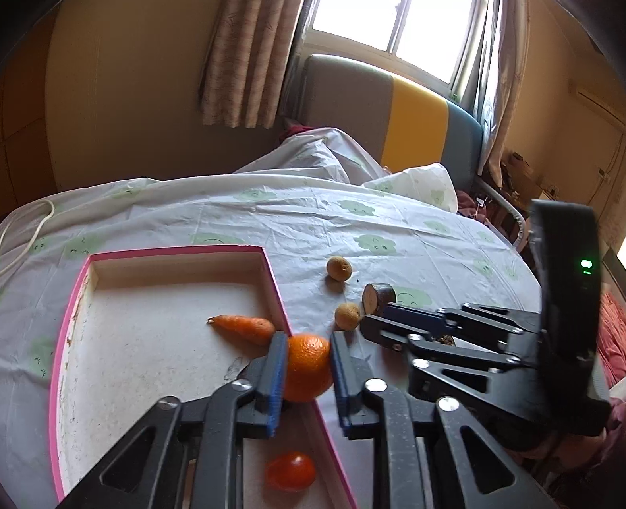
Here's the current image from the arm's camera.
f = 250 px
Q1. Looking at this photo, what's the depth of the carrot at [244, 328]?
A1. 17.9 centimetres

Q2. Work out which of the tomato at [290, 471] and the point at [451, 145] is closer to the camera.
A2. the tomato at [290, 471]

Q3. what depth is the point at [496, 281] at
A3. 36.3 centimetres

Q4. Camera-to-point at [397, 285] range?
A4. 28.6 centimetres

